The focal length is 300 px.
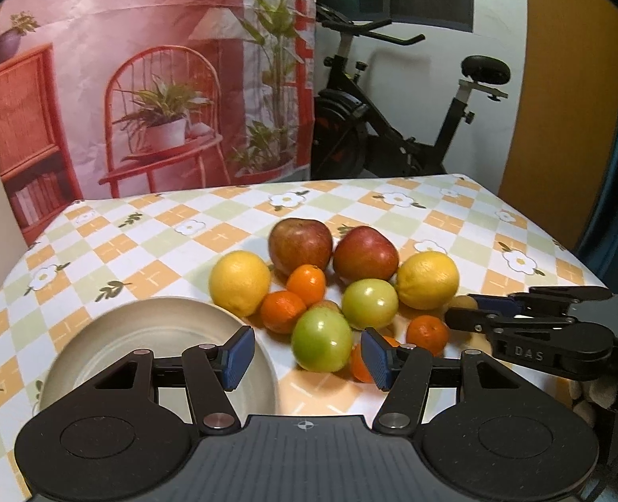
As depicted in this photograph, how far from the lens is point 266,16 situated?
853mm

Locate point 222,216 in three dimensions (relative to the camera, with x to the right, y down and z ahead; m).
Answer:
(-0.124, -0.050, 0.418)

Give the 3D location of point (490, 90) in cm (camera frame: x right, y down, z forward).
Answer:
(68.3, -61.4, 85.0)

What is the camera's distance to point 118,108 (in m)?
0.633

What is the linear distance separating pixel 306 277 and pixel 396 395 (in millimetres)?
190

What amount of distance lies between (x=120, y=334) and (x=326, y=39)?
147.5 cm

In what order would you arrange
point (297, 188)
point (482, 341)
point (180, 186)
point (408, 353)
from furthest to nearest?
1. point (180, 186)
2. point (297, 188)
3. point (482, 341)
4. point (408, 353)

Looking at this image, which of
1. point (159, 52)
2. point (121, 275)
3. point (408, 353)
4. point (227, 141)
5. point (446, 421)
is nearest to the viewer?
point (446, 421)

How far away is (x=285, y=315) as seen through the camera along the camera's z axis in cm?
23.3

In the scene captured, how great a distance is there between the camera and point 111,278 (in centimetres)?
30.0

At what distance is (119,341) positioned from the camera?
0.218 meters

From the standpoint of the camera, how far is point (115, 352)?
210 millimetres

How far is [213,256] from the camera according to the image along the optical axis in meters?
0.339

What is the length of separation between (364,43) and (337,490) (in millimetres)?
1731

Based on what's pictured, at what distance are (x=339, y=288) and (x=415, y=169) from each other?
105.0cm

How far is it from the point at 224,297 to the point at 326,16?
52.06 inches

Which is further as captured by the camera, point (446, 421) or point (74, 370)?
point (74, 370)

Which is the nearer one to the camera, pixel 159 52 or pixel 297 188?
pixel 297 188

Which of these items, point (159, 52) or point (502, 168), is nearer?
point (159, 52)

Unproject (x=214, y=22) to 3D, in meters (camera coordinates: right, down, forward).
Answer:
(-0.303, -0.748, 0.718)

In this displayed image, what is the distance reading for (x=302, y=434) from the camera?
0.180 ft

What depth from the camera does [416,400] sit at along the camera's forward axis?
0.067 metres

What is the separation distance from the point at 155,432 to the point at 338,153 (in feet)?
4.800
